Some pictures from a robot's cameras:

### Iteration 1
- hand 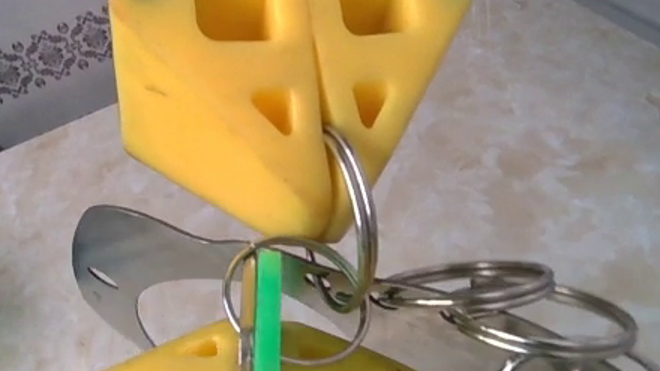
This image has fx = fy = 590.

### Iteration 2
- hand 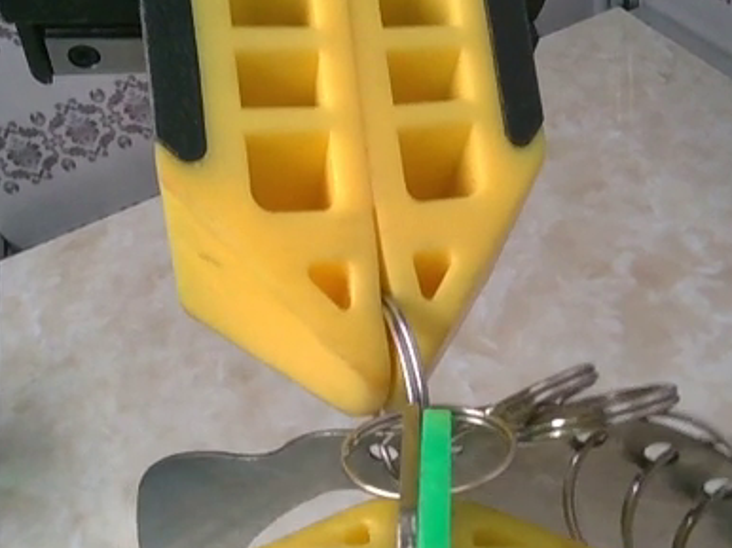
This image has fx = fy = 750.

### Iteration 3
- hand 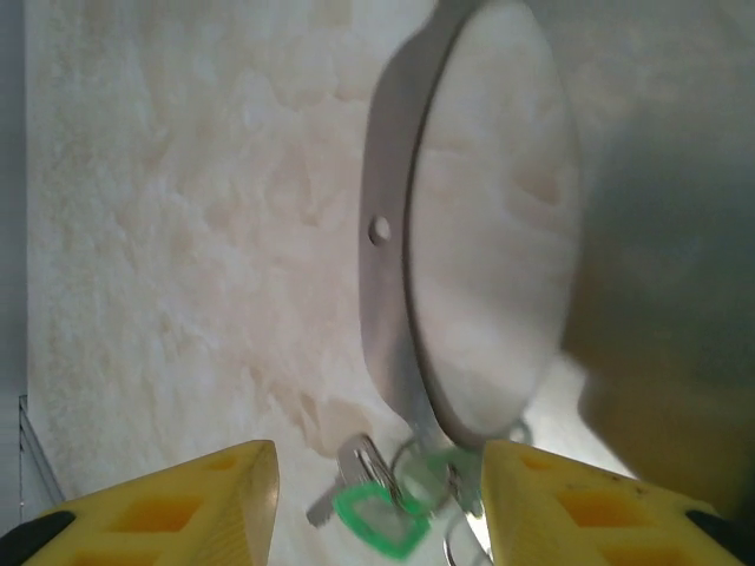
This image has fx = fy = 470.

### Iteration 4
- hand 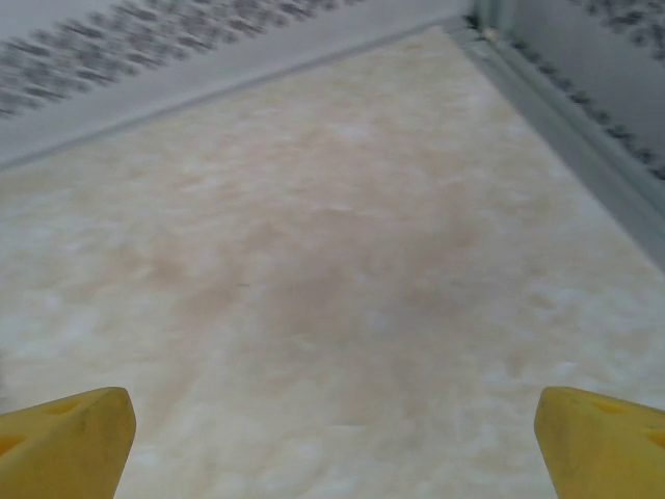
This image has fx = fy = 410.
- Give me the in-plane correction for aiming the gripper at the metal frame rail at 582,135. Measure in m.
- right: 0.229 meters / up: 0.009 meters
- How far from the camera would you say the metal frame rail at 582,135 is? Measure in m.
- 0.370 meters
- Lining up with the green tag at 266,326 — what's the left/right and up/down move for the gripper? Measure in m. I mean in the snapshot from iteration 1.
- right: 0.000 meters / up: 0.026 meters
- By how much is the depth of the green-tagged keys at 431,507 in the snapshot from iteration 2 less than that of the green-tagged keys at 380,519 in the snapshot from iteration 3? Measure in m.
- 0.106 meters
